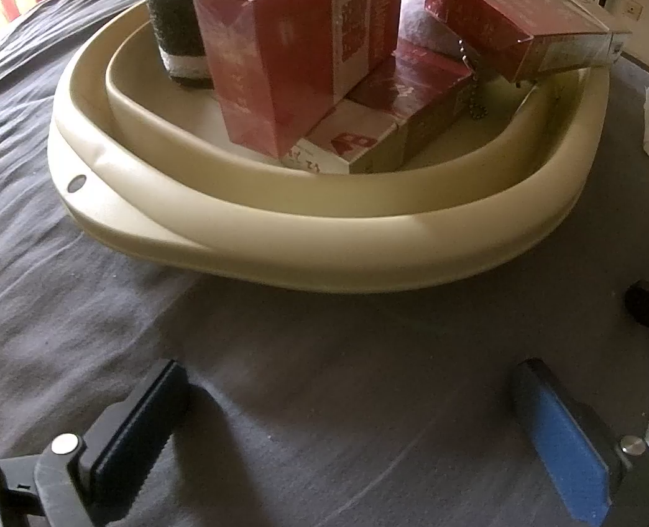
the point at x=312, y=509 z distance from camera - 9.2 cm
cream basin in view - True
